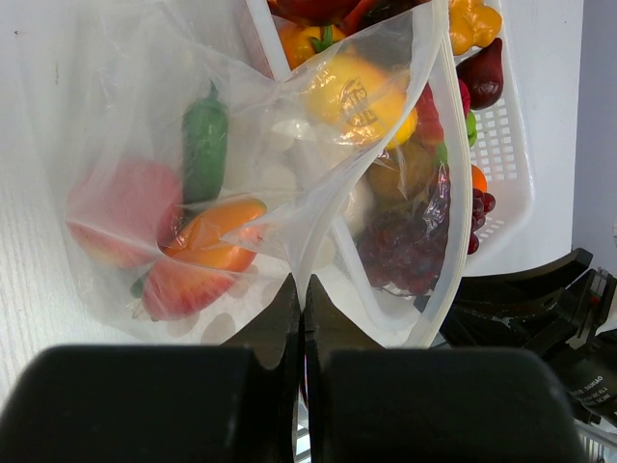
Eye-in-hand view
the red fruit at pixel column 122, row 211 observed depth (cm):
27.7
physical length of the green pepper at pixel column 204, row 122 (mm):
80
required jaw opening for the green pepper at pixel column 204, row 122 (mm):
33
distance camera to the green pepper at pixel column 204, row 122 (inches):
11.3
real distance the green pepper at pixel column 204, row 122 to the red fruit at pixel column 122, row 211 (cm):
9.0
